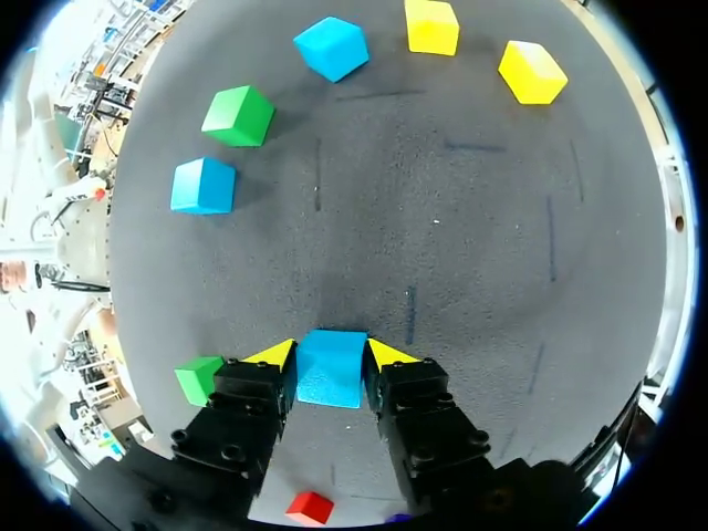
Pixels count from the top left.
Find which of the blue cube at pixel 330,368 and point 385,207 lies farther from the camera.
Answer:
point 385,207
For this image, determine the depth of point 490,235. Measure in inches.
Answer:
3.8 in
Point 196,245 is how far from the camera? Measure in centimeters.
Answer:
14.9 cm
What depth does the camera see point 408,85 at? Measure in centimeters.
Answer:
10.3 cm
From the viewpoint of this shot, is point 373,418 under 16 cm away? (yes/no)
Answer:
yes
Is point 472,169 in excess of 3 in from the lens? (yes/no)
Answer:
yes
